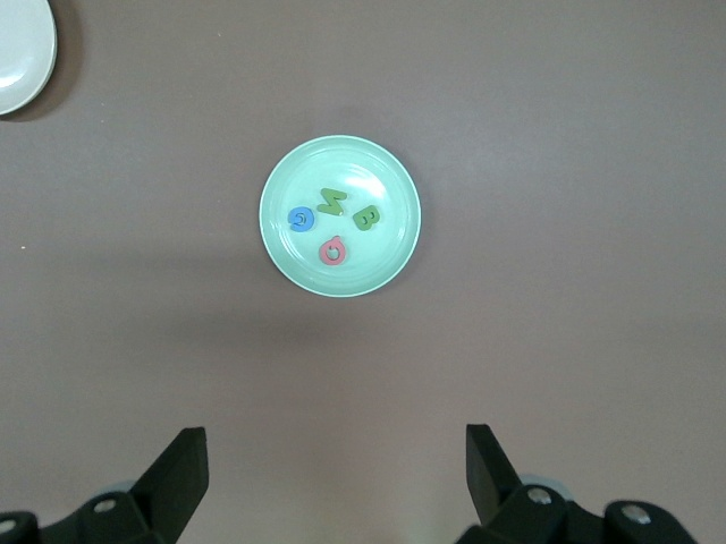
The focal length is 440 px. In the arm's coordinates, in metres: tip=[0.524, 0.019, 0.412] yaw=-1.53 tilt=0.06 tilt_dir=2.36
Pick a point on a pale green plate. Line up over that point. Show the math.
Pale green plate: pixel (338, 203)
Where the gripper would land: (367, 270)
Offset right in the picture ≈ -0.036 m
Offset up in the picture ≈ 0.087 m
Picture right, in the arm's axes = (cos(yaw), sin(yaw)) = (cos(-1.53), sin(-1.53)) = (0.041, -0.999)
Picture up, in the arm's axes = (-sin(yaw), cos(yaw)) = (0.999, 0.041)
Move = offset right × picture right + offset up × picture up = -0.036 × (0.041, -0.999) + 0.087 × (0.999, 0.041) = (0.085, 0.040) m
Goal = tip + move = (0.524, 0.019) + (0.085, 0.040) = (0.609, 0.059) m
Length of the move = √(0.085² + 0.040²) = 0.094 m
Already lined up (within 0.02 m)? 0.094 ≥ 0.02, so no
